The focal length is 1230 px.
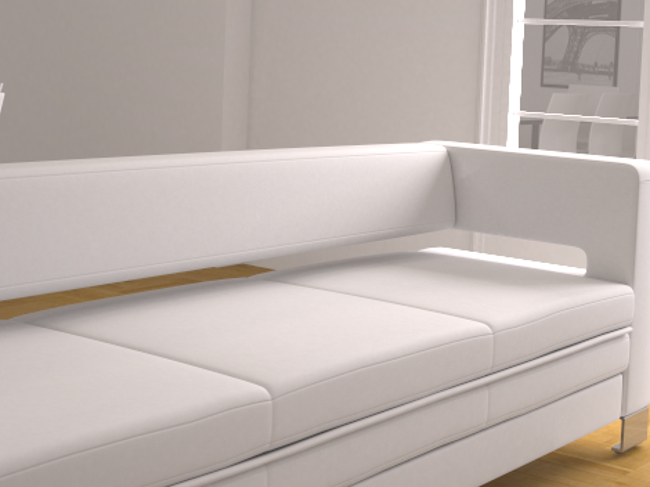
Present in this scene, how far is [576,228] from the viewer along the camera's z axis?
3.53 m

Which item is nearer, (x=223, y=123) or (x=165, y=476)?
(x=165, y=476)

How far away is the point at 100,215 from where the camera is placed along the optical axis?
108 inches

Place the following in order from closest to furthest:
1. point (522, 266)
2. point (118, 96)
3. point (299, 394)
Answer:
1. point (299, 394)
2. point (522, 266)
3. point (118, 96)

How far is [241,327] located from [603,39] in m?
2.92

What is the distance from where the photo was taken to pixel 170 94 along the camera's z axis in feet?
21.2

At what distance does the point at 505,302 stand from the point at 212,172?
79 cm

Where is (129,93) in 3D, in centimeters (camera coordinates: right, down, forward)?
(-105, -81, 668)

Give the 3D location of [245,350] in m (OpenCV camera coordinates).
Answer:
(-0.16, 0.21, 2.51)

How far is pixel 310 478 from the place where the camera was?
7.93 ft

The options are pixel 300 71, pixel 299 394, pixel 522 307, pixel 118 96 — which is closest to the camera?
pixel 299 394

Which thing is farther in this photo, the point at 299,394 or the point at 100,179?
the point at 100,179

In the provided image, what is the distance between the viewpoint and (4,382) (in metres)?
2.24

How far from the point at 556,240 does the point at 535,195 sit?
0.48 feet

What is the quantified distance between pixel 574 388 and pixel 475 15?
2603 millimetres

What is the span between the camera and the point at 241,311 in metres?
2.85

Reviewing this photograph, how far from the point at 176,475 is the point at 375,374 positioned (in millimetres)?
539

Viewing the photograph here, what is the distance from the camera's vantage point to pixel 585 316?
320 centimetres

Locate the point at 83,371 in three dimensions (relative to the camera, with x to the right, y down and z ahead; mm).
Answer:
(-437, 230, 2325)

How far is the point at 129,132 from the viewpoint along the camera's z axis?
264 inches

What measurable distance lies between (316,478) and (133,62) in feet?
14.9

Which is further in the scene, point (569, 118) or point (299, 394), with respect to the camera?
point (569, 118)

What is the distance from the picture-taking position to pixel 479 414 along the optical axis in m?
2.86
